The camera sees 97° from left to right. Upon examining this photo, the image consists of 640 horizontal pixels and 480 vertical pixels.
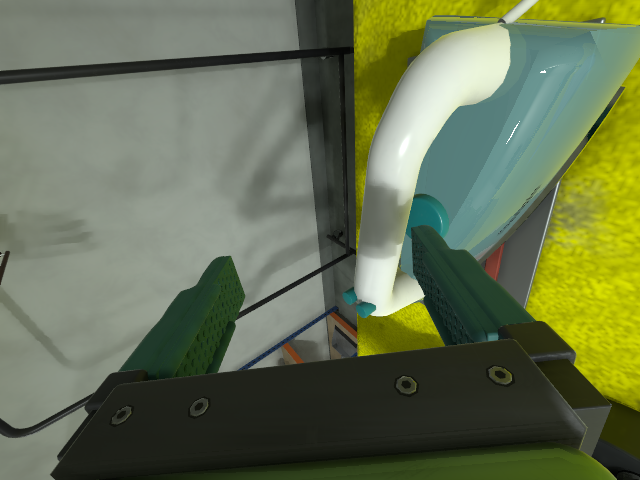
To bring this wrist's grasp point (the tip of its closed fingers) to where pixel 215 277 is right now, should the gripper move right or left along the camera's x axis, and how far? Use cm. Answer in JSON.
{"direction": "left", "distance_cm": 5.0}

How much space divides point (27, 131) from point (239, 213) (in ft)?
2.518

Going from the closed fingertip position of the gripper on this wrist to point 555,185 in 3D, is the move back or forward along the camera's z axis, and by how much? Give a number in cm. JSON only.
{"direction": "forward", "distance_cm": 5.5}

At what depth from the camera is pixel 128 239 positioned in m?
1.152

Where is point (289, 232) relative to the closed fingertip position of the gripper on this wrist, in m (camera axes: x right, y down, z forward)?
(-0.182, -0.057, 1.515)

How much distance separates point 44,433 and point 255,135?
5.336 feet

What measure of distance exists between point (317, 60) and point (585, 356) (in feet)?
4.868

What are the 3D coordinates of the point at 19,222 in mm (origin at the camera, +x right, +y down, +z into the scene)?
(-996, -58, 932)

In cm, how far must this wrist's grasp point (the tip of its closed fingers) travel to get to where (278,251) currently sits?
154.0

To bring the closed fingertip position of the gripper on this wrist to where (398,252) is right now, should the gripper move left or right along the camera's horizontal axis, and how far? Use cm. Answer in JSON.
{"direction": "right", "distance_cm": 5.1}

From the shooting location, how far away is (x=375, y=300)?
21.7 cm

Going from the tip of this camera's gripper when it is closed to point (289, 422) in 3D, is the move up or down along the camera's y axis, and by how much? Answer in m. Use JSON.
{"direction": "down", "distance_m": 0.021}

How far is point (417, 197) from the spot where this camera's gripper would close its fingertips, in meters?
0.105

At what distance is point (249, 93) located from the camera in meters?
1.225

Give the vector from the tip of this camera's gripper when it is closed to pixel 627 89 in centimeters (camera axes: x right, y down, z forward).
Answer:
(18.7, -10.5, 1.9)

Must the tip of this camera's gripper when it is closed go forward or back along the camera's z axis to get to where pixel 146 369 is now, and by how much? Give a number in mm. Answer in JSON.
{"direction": "back", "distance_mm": 68}

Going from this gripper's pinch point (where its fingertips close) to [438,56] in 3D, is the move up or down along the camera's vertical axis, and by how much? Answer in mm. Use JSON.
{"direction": "up", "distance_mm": 97}

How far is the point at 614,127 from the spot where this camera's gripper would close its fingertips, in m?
0.210

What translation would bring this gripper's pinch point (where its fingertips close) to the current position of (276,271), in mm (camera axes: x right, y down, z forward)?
(-268, 180, 1570)

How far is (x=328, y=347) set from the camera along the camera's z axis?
2.438 m
